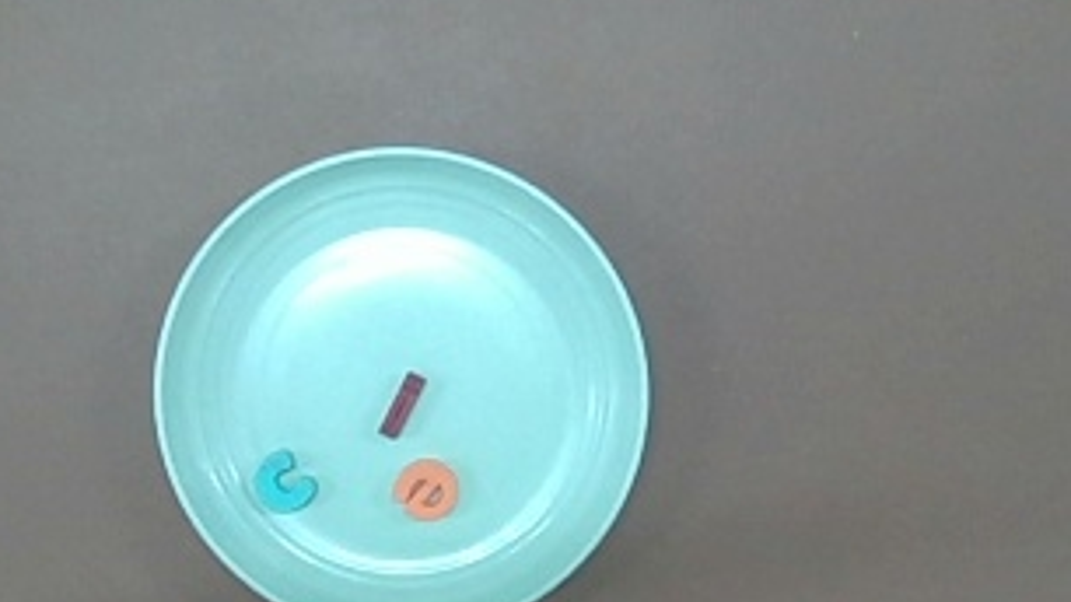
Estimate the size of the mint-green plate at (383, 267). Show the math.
Physical size: about 19.8 cm
Edges: (228, 219), (577, 568)
Size in pixels = sqrt((577 - 228)^2 + (568 - 219)^2) = 494 px
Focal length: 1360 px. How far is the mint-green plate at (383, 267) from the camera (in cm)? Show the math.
Depth = focal length * physical size / size in pixels = 1360 * 19.8 / 494 = 54.5 cm
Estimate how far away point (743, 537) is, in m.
0.581
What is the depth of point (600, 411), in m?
0.559
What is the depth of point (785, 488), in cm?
57.9
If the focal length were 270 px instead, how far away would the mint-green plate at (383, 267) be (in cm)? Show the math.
Depth = focal length * physical size / size in pixels = 270 * 19.8 / 494 = 10.8 cm
